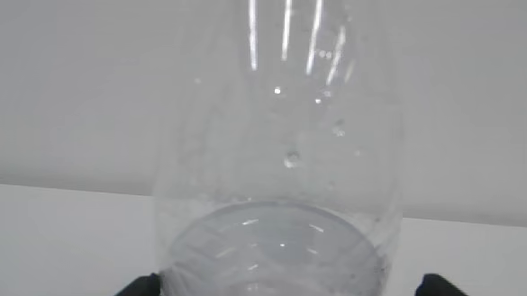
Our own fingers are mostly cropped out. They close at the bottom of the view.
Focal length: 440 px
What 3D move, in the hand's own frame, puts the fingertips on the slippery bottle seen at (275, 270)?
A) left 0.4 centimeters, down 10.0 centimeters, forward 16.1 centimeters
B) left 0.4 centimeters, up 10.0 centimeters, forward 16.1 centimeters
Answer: A
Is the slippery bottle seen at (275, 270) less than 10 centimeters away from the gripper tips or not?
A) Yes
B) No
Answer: B
